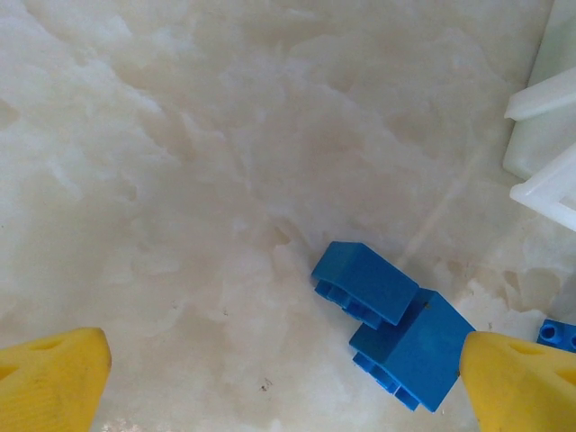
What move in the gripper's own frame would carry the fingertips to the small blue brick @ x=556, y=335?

14.2 cm to the right / 6.2 cm down / 6.9 cm forward

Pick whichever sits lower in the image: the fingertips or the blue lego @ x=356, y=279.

the fingertips

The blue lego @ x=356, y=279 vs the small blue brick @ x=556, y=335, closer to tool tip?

the blue lego

